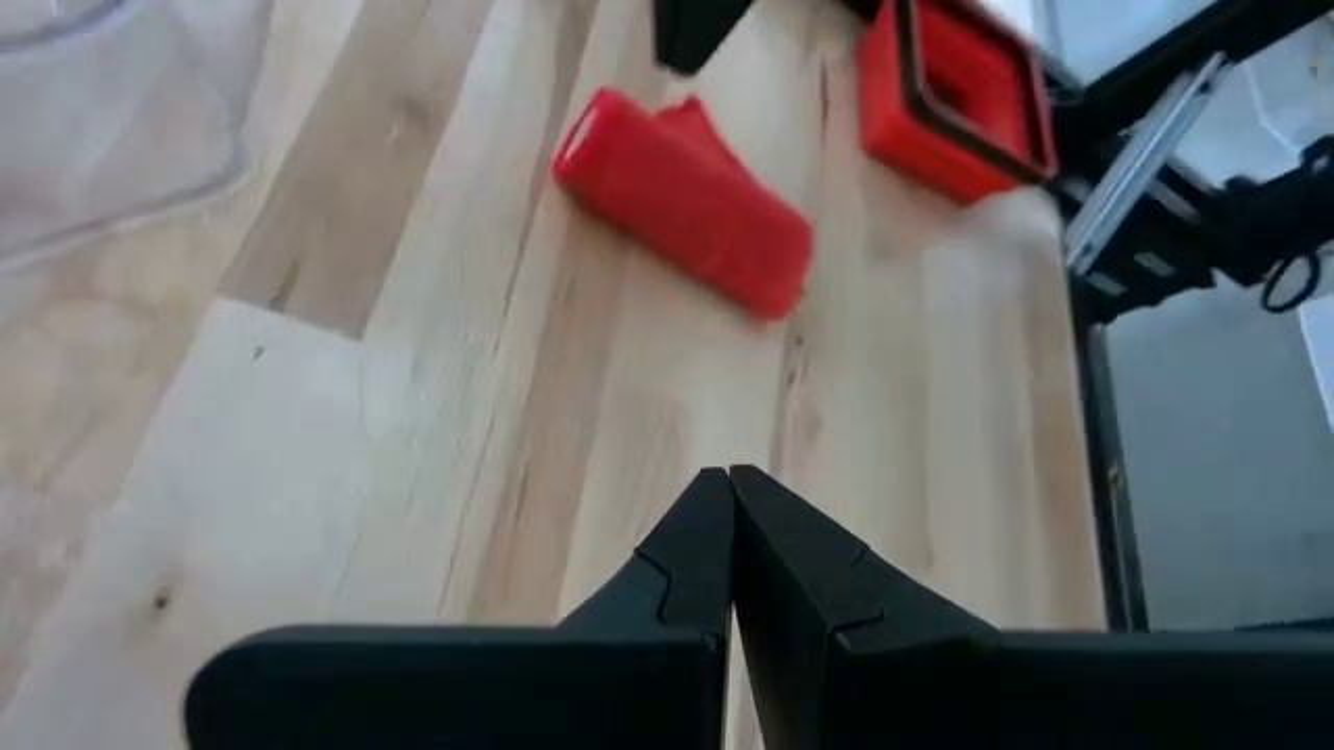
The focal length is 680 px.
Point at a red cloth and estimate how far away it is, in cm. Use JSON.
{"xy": [647, 165], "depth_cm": 27.1}
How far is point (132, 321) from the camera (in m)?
0.195
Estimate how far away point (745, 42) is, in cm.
37.7
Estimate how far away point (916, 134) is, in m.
0.376
